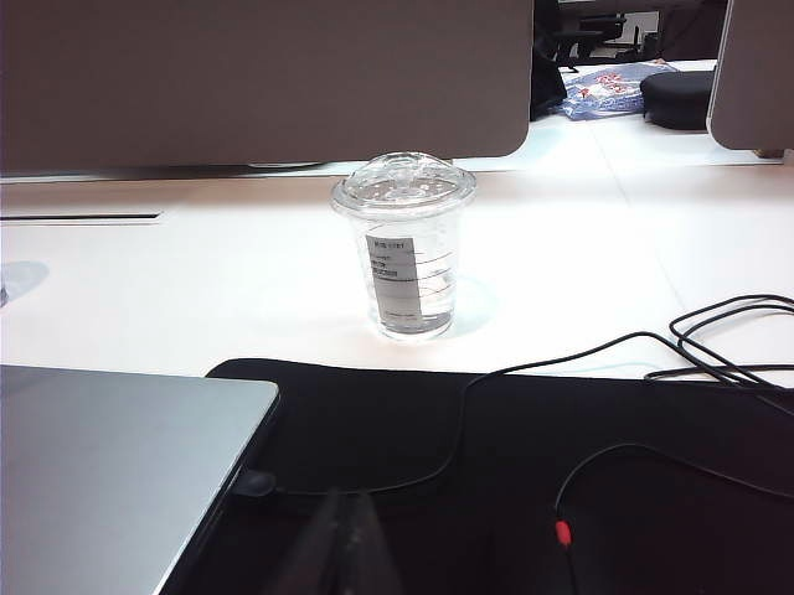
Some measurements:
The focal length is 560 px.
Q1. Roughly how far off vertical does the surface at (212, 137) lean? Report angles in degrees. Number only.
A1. 7

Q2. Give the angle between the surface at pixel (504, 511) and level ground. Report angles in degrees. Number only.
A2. 9

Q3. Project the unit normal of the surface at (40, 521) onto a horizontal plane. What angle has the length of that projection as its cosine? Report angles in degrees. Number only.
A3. 90

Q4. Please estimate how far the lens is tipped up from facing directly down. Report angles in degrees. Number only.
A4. 60

